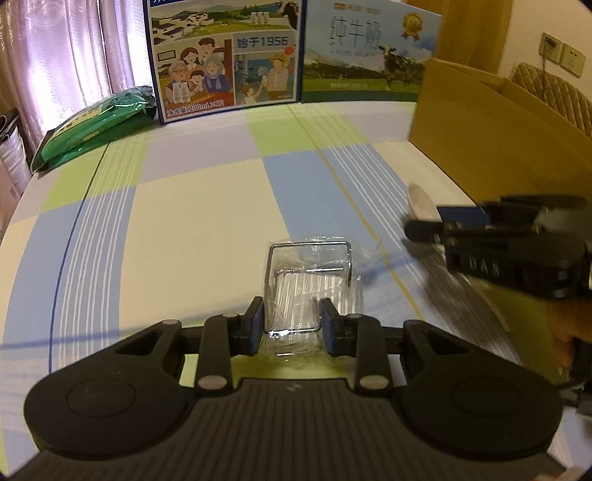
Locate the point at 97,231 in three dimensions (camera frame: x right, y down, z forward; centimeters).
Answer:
(-19.3, -0.6, 22.0)

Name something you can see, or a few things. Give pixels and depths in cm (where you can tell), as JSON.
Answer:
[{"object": "spoon", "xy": [420, 202]}, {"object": "checked tablecloth", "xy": [207, 207], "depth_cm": 24.6}]

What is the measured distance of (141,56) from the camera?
87.7 centimetres

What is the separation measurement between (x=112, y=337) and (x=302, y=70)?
1.378 feet

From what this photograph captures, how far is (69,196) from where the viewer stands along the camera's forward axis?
250 millimetres

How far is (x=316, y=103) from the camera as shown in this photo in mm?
422

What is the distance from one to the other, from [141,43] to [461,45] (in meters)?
1.22

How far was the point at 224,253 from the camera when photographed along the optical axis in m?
0.21

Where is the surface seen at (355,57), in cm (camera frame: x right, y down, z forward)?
(10.0, -29.4, 37.5)

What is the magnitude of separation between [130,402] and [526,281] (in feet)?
0.58

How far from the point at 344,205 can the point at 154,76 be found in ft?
1.02

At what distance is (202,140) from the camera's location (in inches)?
12.87

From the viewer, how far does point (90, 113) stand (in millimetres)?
294

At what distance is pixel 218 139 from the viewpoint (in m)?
0.33

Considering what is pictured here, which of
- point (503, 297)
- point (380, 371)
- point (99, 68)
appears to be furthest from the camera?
point (99, 68)

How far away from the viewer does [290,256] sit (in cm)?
17.7

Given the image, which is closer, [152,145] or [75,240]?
[75,240]
